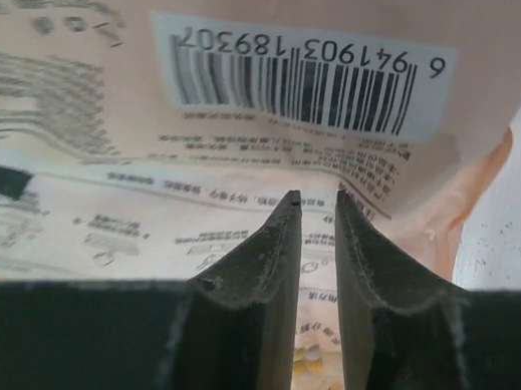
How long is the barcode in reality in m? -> 0.076m
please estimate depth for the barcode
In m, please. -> 0.111m
